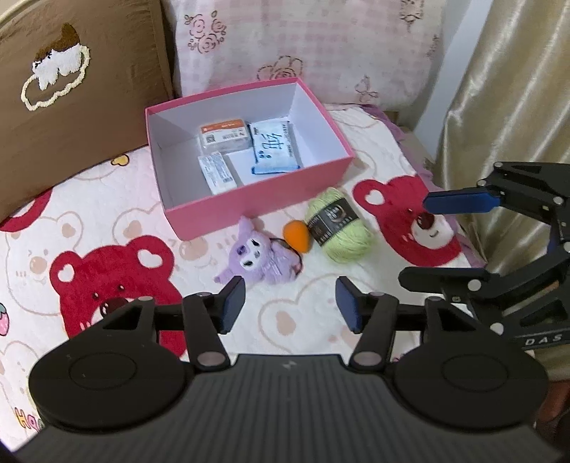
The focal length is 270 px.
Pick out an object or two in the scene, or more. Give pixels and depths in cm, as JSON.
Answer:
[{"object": "blue-and-white tissue pack", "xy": [273, 148], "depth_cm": 46.7}, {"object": "purple plush", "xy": [258, 256], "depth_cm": 38.7}, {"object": "open pink box", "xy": [264, 203], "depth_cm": 41.0}, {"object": "small white packet", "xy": [217, 173], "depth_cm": 43.6}, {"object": "green yarn ball", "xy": [340, 228], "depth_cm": 39.1}, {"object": "orange-labelled packet", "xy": [224, 137], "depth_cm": 45.2}]

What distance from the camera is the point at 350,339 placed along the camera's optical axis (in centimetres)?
37.9

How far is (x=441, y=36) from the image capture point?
44.2 cm

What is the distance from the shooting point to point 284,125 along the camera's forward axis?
49.5 cm

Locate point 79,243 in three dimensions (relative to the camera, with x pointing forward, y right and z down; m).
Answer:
(0.363, -0.358, 0.022)

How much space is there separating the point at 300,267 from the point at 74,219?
0.419 meters

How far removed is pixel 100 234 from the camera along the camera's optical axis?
0.379 m

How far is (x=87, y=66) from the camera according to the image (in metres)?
0.265

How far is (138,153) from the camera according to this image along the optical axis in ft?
1.471

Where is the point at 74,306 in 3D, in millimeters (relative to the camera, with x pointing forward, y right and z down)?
(319, -341, 123)

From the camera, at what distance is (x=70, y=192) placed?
0.390 m

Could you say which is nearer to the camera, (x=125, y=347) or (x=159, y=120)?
(x=125, y=347)

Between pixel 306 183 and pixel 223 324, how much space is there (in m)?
0.330

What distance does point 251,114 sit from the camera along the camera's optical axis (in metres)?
0.482

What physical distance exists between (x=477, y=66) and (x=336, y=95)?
1.412 feet

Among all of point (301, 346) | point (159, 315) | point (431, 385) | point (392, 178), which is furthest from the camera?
point (392, 178)

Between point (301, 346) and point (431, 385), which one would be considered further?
point (301, 346)

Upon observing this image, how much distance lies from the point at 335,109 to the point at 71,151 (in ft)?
1.856
